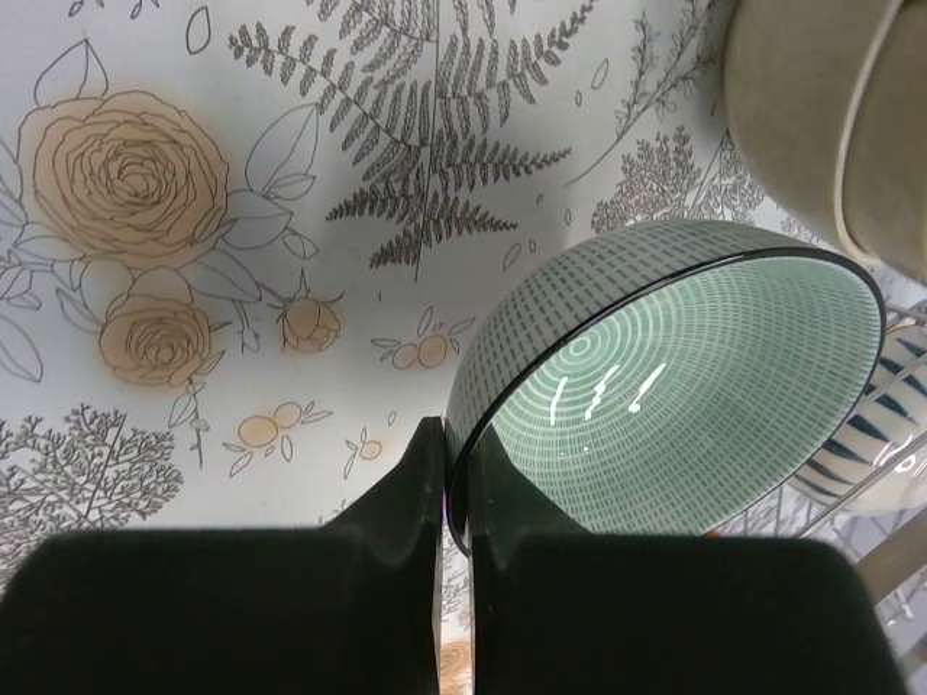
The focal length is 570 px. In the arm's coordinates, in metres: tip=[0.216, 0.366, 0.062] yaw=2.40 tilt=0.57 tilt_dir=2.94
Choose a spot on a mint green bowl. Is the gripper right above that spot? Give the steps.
Mint green bowl: pixel (671, 365)
Where the gripper would land: (391, 344)
Gap right in the image: about 0.073 m
Gap up in the image: about -0.003 m
Image right, in the arm's axes = (cos(yaw), sin(yaw)) = (cos(2.40), sin(2.40)) = (-0.737, 0.675)
Image up, in the arm's axes = (-sin(yaw), cos(yaw)) = (-0.675, -0.737)
Move = gap right * image right + gap up * image up = 0.073 * (-0.737, 0.675) + (-0.003) * (-0.675, -0.737) = (-0.052, 0.051) m
Goal = tip + move = (0.216, 0.366) + (-0.052, 0.051) = (0.164, 0.417) m
Distance to move = sqrt((-0.052)^2 + 0.051^2) = 0.073 m
Lined up (within 0.02 m)? 0.073 >= 0.02, so no
